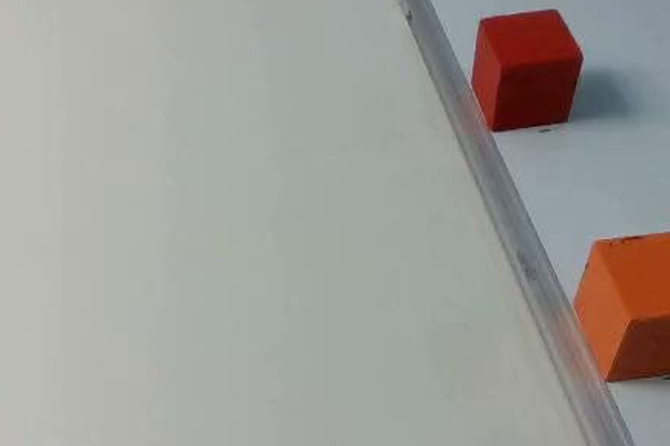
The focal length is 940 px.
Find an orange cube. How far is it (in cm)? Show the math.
Location: (652, 298)
Endpoints: (645, 236), (662, 374)
Apparent size = √((662 - 645)² + (374 - 236)²) = 139 px
True size ≈ 6.7 cm
Distance from the camera = focal length · true size / apparent size = 940 · 6.7 / 139 = 45.3 cm
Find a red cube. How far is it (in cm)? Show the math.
Location: (528, 54)
Endpoints: (519, 15), (534, 125)
Apparent size = √((534 - 519)² + (125 - 15)²) = 111 px
True size ≈ 6.7 cm
Distance from the camera = focal length · true size / apparent size = 940 · 6.7 / 111 = 56.7 cm
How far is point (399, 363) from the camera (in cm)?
48.0
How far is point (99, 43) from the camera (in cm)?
66.9
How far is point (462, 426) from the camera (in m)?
0.455
